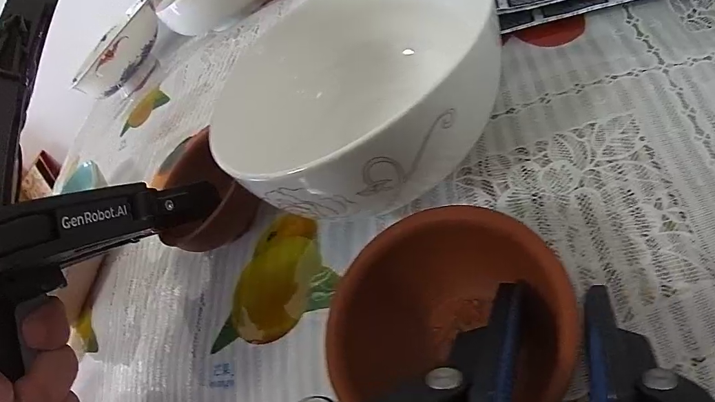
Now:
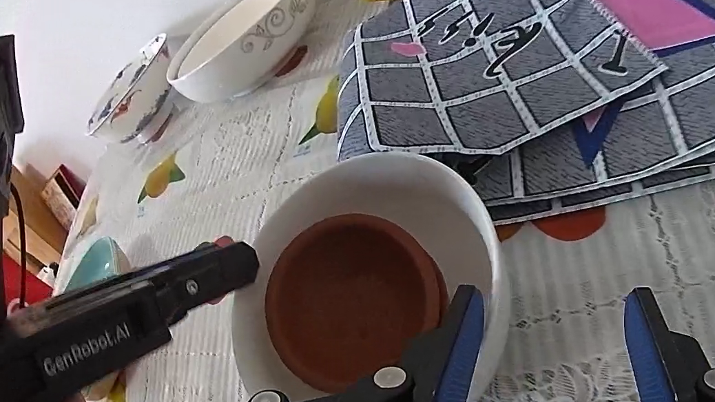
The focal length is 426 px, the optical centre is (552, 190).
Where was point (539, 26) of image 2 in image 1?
out of view
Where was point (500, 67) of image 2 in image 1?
out of view
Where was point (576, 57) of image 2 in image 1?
out of view
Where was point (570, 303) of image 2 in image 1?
[559, 87]
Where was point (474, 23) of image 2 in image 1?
out of view
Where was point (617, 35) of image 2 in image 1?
out of view
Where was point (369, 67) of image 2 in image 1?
out of view
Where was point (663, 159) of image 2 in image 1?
out of view
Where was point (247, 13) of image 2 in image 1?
out of view
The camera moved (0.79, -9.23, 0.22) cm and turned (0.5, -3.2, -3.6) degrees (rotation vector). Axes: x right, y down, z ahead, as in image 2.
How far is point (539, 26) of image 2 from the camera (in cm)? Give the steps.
Same point in image 1: out of view, so can't triangulate
Depth by eye: about 24.3 cm
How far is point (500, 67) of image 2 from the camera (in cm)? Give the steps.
Same point in image 1: out of view, so can't triangulate
Depth by eye: about 23.5 cm
